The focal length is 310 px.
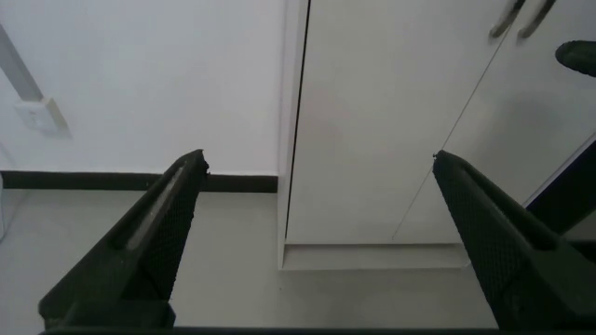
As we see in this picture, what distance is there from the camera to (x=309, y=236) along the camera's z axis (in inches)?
21.96

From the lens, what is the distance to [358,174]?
17.56 inches

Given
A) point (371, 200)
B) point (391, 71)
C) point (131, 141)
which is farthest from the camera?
point (131, 141)

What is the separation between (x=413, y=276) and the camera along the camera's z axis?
68.8 centimetres

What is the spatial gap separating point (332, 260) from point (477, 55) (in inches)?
19.25

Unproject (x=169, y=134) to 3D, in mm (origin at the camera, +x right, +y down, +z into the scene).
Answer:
(-272, -75, 651)

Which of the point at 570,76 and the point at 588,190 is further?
the point at 588,190

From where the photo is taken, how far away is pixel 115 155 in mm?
680

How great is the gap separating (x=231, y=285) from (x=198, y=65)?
0.44 meters

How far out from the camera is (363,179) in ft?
1.49

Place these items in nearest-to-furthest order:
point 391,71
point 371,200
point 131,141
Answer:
point 391,71 → point 371,200 → point 131,141

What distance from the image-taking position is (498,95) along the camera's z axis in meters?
0.37

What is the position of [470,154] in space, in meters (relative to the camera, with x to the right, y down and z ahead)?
(0.249, -0.021, 0.434)

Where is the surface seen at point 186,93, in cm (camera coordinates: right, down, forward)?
(-21.3, -14.7, 59.0)

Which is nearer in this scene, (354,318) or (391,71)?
(391,71)

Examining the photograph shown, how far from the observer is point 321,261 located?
67.1 centimetres

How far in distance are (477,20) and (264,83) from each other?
371 mm

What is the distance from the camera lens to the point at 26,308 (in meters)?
0.56

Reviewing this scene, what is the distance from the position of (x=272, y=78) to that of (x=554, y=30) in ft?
1.35

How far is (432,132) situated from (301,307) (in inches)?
16.87

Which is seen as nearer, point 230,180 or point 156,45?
point 156,45

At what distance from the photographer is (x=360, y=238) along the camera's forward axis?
0.57m

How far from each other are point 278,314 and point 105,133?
20.42 inches
